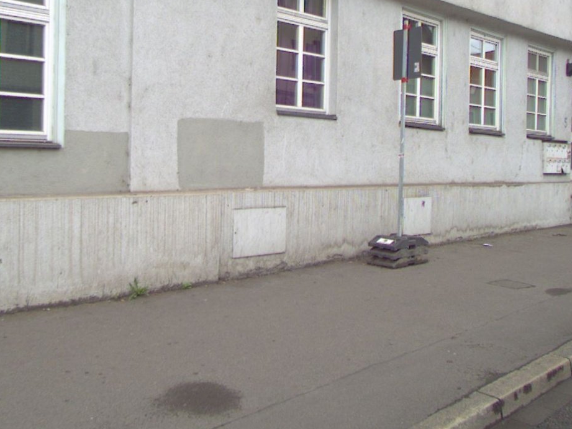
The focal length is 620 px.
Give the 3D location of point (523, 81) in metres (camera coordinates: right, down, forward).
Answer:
(4.30, -2.35, 11.57)

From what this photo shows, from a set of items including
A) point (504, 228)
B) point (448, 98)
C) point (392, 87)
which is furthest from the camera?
point (504, 228)

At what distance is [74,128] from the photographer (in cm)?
544

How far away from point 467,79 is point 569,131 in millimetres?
3986

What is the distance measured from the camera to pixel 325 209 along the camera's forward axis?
779 cm

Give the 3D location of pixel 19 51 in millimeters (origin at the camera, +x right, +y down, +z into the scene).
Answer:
(-2339, -1369, 5135)

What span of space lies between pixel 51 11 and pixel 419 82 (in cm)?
588

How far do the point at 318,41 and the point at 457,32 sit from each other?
3.00 m

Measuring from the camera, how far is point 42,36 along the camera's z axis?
5288mm

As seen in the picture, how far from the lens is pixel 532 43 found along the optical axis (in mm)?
11982

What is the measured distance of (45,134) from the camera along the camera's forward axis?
5.38m

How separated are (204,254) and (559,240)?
6.66 meters

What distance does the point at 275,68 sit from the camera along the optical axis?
769cm

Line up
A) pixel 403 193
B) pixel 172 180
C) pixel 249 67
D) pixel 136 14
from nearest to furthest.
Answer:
pixel 136 14 < pixel 172 180 < pixel 249 67 < pixel 403 193

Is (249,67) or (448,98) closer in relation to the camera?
(249,67)

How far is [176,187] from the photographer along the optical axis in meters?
6.27

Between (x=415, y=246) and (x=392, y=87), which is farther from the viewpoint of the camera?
(x=392, y=87)

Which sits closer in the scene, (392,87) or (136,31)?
(136,31)

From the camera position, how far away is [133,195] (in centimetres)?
579

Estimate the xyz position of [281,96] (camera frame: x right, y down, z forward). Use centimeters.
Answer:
(-7, -146, 785)

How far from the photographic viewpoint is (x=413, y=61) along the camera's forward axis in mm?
7897

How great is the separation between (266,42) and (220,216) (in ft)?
6.76

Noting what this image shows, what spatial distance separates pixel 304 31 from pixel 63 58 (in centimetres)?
337
